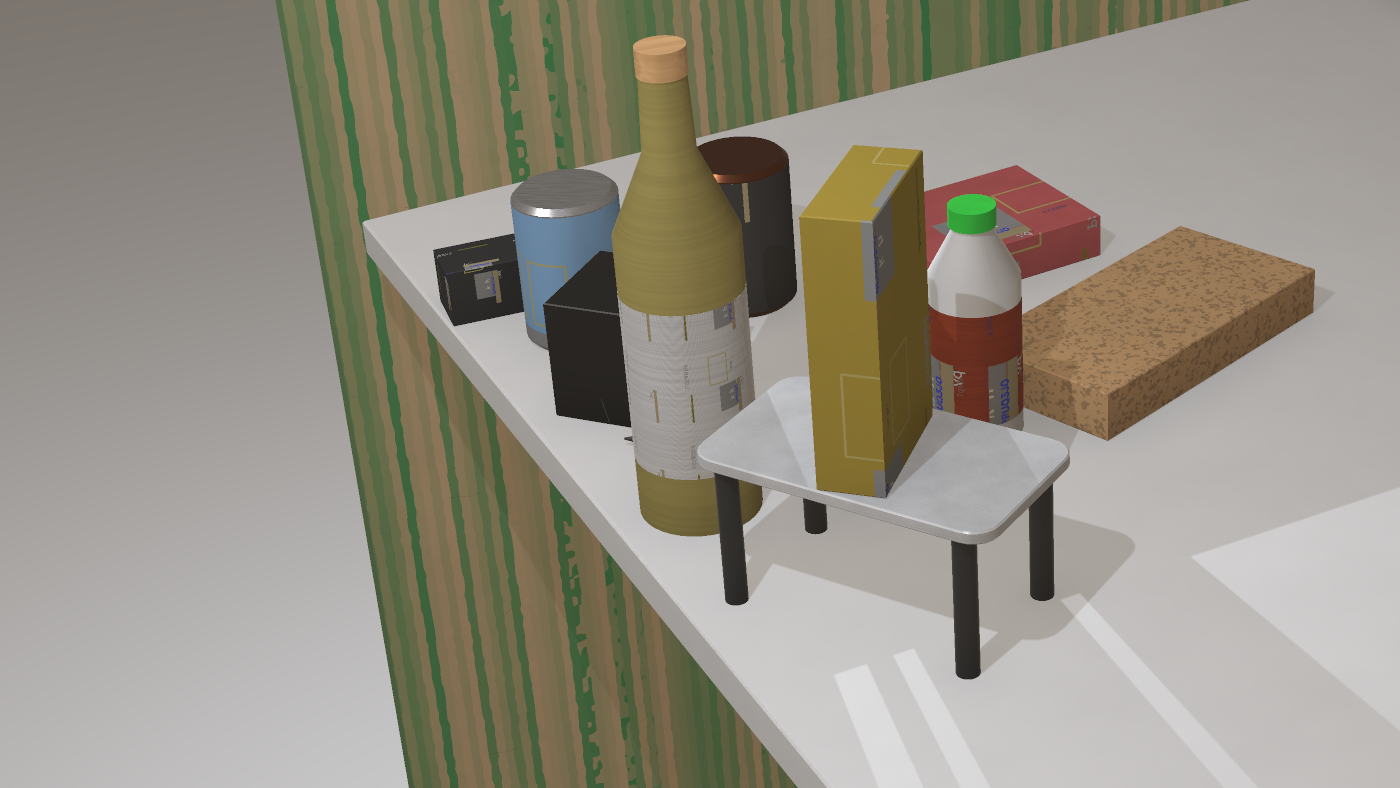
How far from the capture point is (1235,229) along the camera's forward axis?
71.24 inches

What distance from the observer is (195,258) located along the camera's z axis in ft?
13.25

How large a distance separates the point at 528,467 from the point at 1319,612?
3.246ft

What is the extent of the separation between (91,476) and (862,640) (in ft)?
7.38

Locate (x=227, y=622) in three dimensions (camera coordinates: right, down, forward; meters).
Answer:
(-0.587, 0.284, 3.093)

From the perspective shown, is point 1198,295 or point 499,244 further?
point 499,244

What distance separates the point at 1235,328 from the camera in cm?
162.5

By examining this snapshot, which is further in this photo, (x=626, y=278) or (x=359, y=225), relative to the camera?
(x=359, y=225)

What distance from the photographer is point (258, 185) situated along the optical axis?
168.40 inches

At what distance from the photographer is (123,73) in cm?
480.3

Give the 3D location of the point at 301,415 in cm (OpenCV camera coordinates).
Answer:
(-56.8, 3.1, 354.6)

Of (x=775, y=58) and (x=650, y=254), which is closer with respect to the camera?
(x=650, y=254)

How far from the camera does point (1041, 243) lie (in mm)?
1760

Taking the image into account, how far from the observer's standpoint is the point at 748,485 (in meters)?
1.50

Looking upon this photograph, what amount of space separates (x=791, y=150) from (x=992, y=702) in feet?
2.49

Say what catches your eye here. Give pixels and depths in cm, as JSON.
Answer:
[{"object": "bottle", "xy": [976, 318], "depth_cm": 152.2}]

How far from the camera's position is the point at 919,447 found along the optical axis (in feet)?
4.53

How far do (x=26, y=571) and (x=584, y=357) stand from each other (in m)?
1.83
